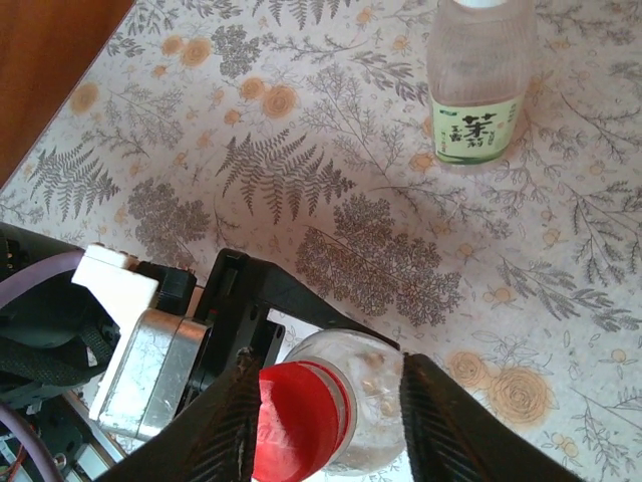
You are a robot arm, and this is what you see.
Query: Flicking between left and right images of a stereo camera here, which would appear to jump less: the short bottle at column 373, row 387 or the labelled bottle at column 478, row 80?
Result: the labelled bottle
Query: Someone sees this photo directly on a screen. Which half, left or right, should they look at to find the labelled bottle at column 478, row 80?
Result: right
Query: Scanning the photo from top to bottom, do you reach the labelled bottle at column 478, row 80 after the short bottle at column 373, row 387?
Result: no
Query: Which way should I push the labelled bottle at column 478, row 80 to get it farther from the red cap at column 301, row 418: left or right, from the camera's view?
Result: right
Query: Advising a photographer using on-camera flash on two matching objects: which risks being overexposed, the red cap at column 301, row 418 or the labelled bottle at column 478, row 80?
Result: the red cap
